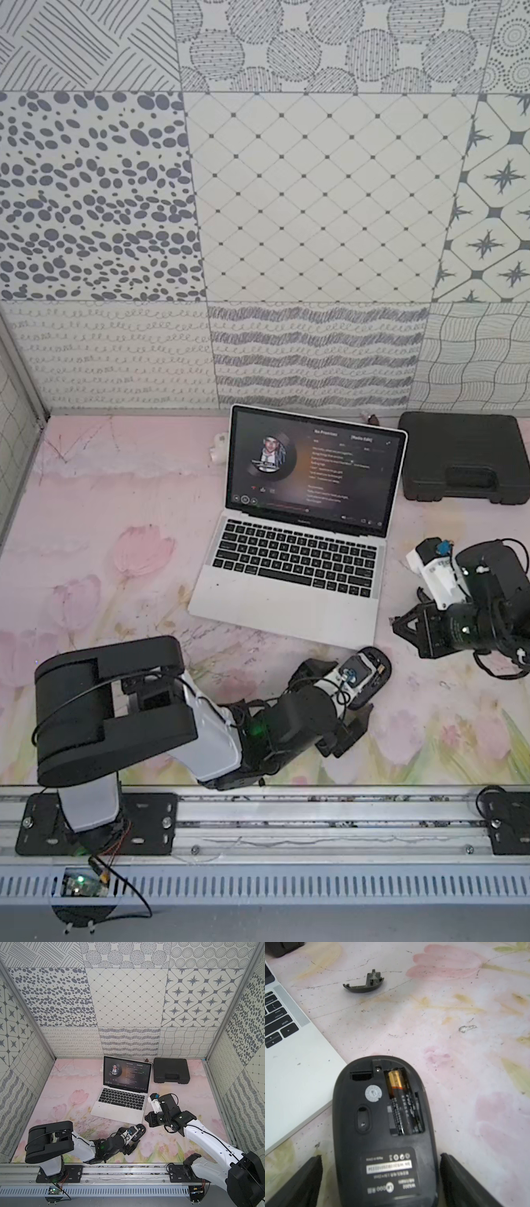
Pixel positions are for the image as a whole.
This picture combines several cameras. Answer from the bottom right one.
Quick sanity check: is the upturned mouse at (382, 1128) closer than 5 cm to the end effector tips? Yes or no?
Yes
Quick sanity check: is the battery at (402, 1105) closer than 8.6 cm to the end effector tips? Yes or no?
Yes
